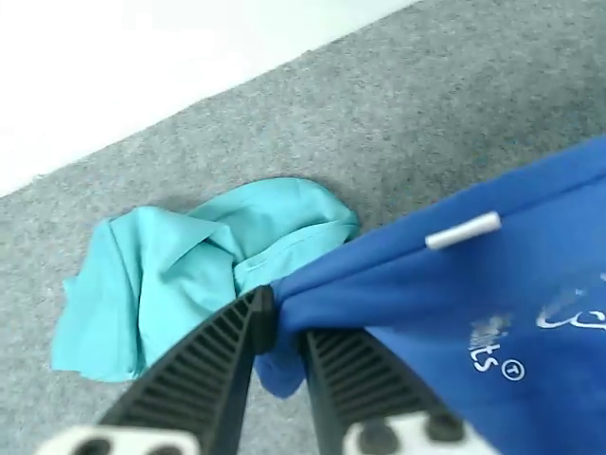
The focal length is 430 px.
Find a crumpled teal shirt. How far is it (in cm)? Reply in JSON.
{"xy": [189, 266], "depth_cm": 29.2}
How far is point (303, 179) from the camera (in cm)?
33.1
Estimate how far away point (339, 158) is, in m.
0.339
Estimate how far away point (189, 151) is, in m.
0.379
